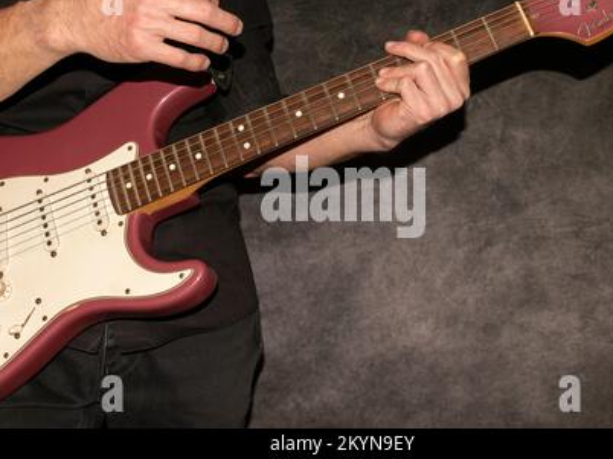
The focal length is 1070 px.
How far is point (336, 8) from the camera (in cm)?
139.3
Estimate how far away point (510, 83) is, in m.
1.377
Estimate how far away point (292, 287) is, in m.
1.410
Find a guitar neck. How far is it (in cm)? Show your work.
Position in the image: (293, 118)
Edge pixels: (113, 197), (525, 17)
Size in pixels = √((525 − 113)² + (197 − 17)²) = 450 px
True size ≈ 45.5 cm
Depth = focal length × true size ÷ size in pixels = 1070 × 45.5 ÷ 450 = 108.2 cm
